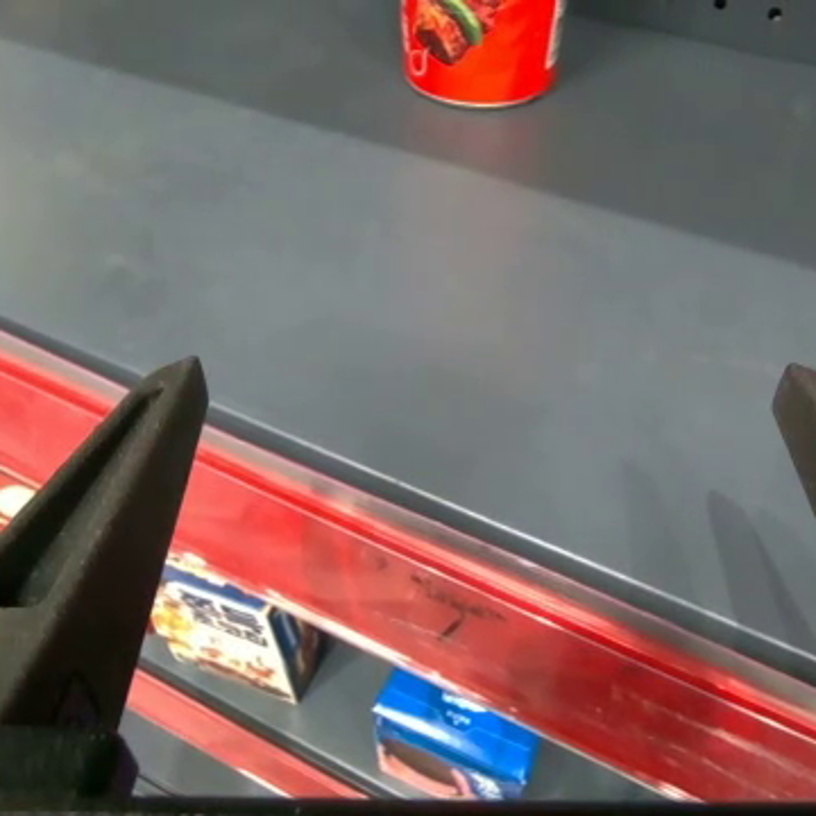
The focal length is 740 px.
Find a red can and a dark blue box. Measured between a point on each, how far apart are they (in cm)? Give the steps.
Red can: pixel (479, 44), depth ≈ 28.2 cm
Dark blue box: pixel (454, 749), depth ≈ 40.4 cm
Offset in the image plane ≈ 32.7 cm
Depth offset = 40.4 − 28.2 = 12.2 cm
Total distance = √(offset in the image plane² + depth offset²) = √(32.7² + 12.2²) = 34.9 cm
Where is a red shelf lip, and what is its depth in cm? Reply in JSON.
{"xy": [635, 692], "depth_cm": 16.4}
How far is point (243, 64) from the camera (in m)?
0.306
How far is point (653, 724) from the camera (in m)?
0.167
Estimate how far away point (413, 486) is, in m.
0.181
